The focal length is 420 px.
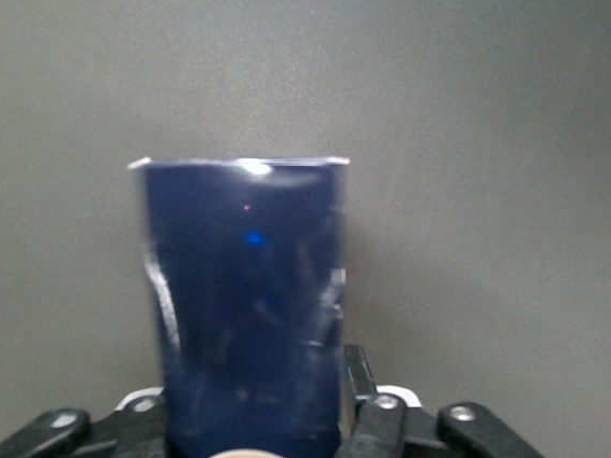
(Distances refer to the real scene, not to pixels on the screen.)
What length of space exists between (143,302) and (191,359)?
123 millimetres

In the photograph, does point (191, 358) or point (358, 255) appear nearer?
point (191, 358)

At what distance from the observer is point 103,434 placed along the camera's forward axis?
0.359 feet

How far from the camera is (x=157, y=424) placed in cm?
10.6

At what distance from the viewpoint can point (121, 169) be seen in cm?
20.5

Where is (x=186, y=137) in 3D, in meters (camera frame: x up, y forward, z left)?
(0.045, 0.205, 0.059)

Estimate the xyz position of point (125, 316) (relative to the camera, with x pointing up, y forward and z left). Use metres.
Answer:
(-0.044, 0.211, 0.091)

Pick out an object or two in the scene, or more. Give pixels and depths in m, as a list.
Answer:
- box [243,304]: 0.100 m

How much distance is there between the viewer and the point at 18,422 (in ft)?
0.711

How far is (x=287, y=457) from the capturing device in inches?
3.96

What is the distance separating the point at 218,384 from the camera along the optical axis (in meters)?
0.101

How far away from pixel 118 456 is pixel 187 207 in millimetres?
55

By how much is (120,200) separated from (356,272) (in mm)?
122

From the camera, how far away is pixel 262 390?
101mm

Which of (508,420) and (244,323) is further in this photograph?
(508,420)

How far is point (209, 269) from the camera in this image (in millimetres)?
100

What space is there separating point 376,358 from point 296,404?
0.122 m
